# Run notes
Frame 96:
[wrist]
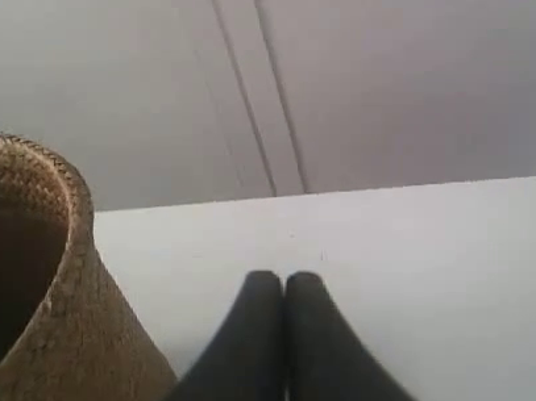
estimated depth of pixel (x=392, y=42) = 36.9 inches.
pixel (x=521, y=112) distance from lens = 39.2 inches.
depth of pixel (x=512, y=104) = 38.9 inches.
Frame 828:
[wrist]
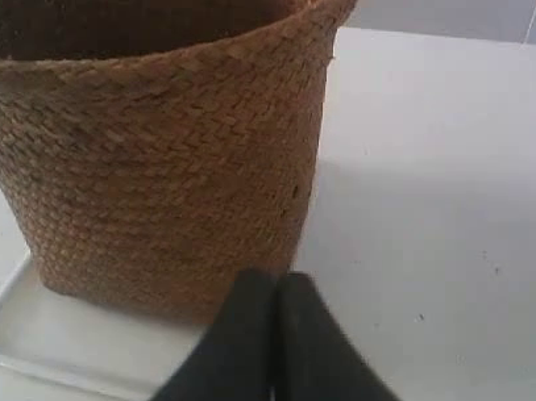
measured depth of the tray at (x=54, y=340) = 18.1 inches.
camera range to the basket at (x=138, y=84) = 10.7 inches.
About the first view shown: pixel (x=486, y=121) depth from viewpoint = 40.1 inches.
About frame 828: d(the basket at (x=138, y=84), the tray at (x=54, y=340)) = 10.0 inches.
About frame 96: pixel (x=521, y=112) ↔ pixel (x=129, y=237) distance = 25.3 inches.
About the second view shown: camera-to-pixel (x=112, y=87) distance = 10.6 inches.
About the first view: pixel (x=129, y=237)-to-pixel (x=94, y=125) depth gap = 17.5 inches.
